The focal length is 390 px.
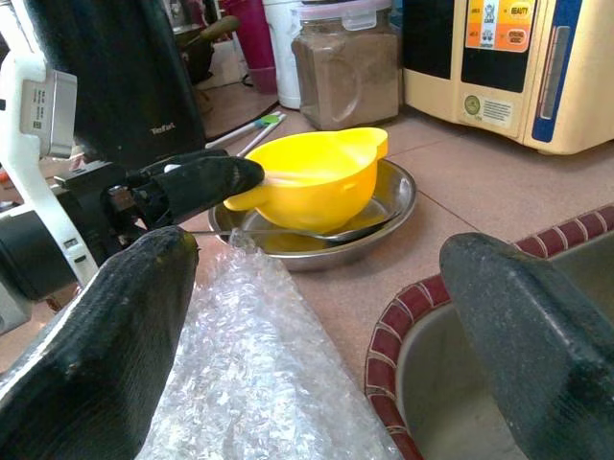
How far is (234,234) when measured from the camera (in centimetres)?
23.4

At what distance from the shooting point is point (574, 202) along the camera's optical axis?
0.301 metres

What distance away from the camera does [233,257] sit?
0.217 meters

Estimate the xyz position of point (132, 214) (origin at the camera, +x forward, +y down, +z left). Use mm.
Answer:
(202, -4, 93)

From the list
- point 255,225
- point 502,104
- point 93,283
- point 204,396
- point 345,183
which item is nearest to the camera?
point 93,283

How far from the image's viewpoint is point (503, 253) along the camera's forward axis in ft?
0.254

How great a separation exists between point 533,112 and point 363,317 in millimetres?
237

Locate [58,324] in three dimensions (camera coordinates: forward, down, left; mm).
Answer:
(61, 16, 40)

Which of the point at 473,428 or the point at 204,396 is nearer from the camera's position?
the point at 204,396

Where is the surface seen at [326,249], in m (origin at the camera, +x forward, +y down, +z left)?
(0.248, 0.018, -0.012)

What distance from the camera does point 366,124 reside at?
1.578 feet

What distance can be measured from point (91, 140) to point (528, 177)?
0.437 metres

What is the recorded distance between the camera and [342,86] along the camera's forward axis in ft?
1.466

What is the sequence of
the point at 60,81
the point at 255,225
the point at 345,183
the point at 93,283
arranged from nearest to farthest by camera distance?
the point at 93,283 < the point at 60,81 < the point at 345,183 < the point at 255,225

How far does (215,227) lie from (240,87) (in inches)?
22.84

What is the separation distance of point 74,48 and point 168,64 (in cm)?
8.8

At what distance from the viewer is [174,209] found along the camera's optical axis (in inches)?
8.22

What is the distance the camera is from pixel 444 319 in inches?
9.83

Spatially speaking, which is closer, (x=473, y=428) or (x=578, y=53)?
(x=578, y=53)

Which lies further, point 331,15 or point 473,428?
point 331,15

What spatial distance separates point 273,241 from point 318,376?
0.143 m

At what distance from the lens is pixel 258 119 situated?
581 mm

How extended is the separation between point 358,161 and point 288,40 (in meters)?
0.312
